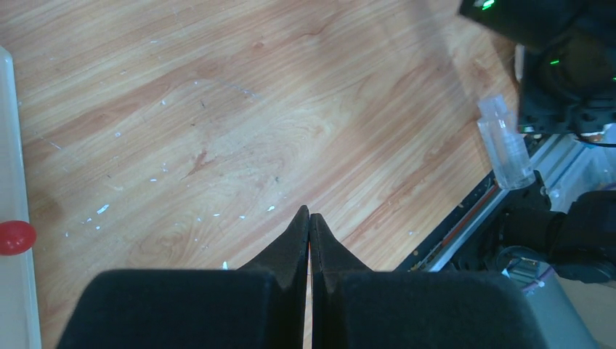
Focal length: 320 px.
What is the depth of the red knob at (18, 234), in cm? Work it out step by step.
True span ~ 1.8 cm
Edges: (18, 221), (18, 254)
Apparent span = 254 - 221 = 33 px
Distance = focal length * true span / apparent span = 320 * 1.8 / 33 = 17.5 cm
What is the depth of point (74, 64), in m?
0.213
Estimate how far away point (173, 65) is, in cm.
24.0
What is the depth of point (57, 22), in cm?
20.9
